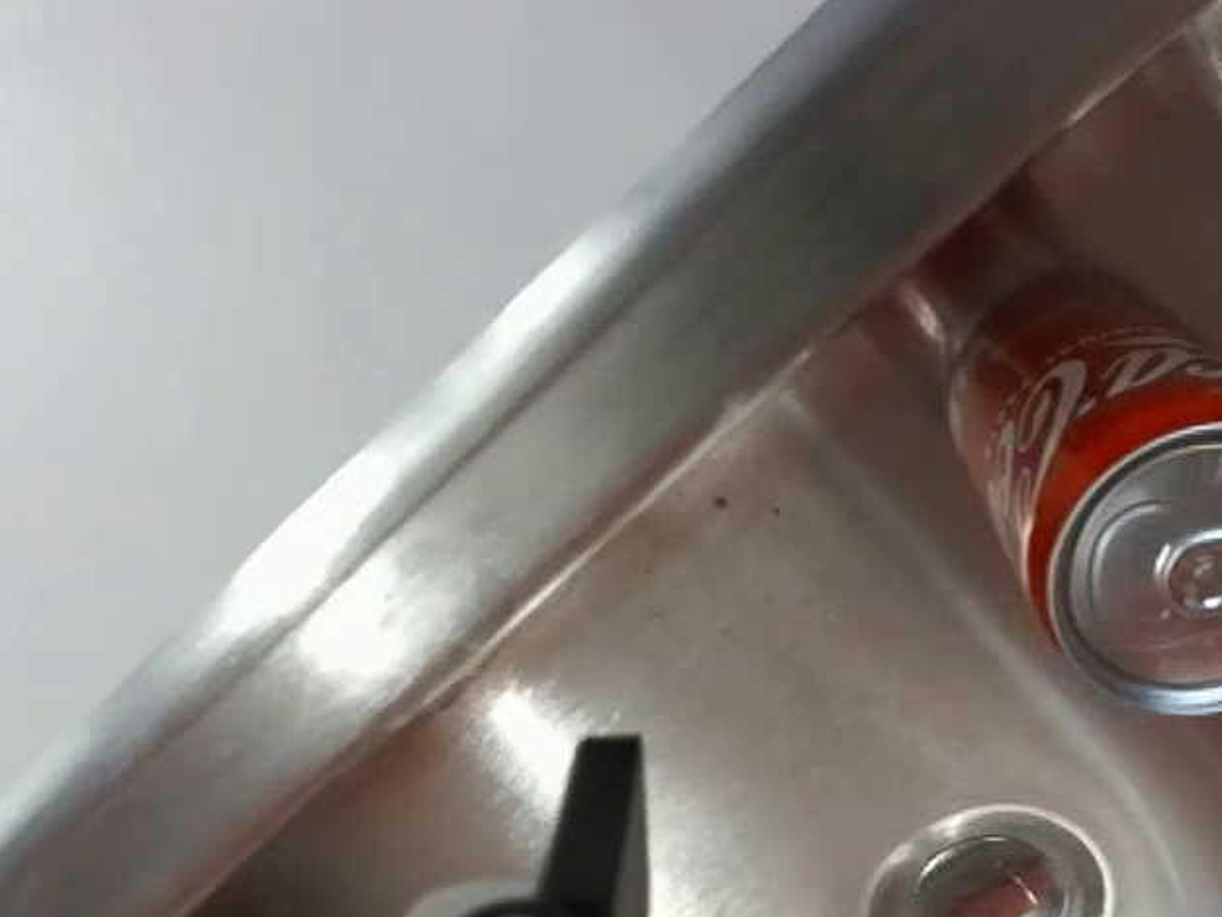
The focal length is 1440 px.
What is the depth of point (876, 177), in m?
0.201
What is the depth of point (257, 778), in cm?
23.5
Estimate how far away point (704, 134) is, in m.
0.199
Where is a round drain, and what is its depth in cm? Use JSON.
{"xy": [987, 898], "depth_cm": 39.7}
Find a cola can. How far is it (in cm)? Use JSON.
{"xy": [1170, 496], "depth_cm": 23.6}
